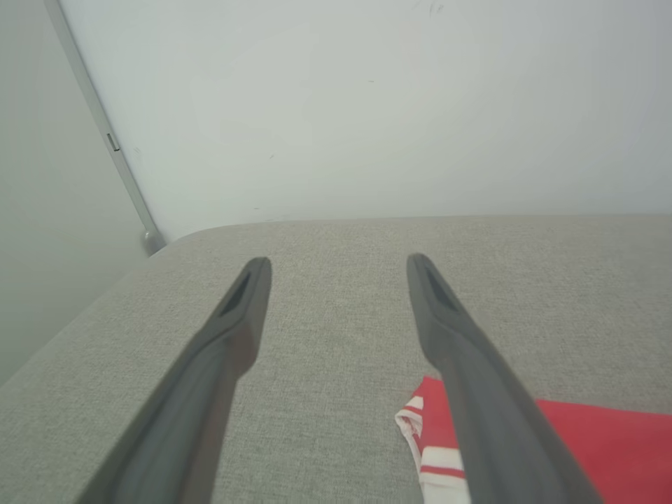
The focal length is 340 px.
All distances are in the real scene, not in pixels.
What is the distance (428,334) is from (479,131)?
0.571m

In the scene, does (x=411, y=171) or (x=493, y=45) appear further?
(x=411, y=171)

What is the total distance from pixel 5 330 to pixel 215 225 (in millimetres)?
413

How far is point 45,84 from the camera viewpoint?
60.9cm

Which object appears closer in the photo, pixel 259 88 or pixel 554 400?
pixel 554 400

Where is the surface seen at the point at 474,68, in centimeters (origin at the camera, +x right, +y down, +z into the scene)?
(21.9, -29.0, 51.3)

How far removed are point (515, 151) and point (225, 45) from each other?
54.0 cm

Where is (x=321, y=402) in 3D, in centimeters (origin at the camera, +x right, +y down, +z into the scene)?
(-0.9, 10.2, 23.5)

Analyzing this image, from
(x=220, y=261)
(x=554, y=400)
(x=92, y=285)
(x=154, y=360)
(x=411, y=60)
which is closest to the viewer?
(x=554, y=400)

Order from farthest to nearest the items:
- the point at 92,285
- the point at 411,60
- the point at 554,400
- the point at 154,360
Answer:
the point at 92,285 → the point at 411,60 → the point at 154,360 → the point at 554,400

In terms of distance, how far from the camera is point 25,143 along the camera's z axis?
58.6cm

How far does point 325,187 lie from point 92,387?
20.02 inches

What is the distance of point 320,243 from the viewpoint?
430 millimetres

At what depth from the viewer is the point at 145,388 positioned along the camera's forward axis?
0.893ft

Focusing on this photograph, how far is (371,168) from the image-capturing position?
0.648m

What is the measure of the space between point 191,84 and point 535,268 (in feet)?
2.177

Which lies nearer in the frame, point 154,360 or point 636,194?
point 154,360

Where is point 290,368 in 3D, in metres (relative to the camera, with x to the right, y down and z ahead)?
(-0.034, 0.088, 0.263)

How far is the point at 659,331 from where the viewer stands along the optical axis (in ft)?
0.756

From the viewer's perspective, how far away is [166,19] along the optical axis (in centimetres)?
59.4

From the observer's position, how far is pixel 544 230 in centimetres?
37.3

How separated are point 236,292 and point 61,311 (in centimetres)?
76.2

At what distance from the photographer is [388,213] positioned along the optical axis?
684mm
